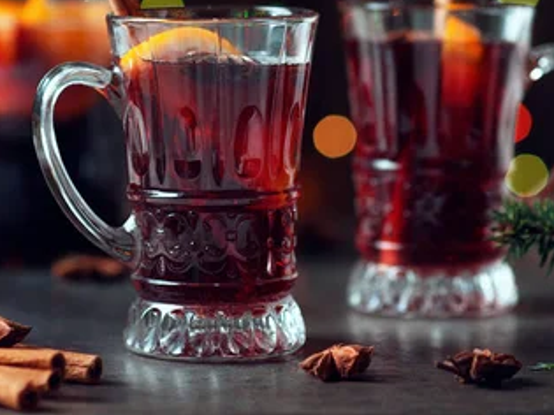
camera to the faceted glass base located at 215,331 distance pls
Give it in cm. No need to be exact. Return JSON.
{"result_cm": 74}
What depth does the camera see the glass mug handle located at 57,166 at? Give it in cm. No need to be exact. Return JSON.
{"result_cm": 75}
What's the depth of the tall glass mug located at 199,176 in this frame? Give it in cm. No need to be exact. Return JSON.
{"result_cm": 73}
Give me the range from the camera to pixel 405,23. Give it in cm. No need to be exact. Return JSON.
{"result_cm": 81}
camera to pixel 380,25 distance pls
Give it in cm. No need to be exact. Return JSON.
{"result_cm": 81}
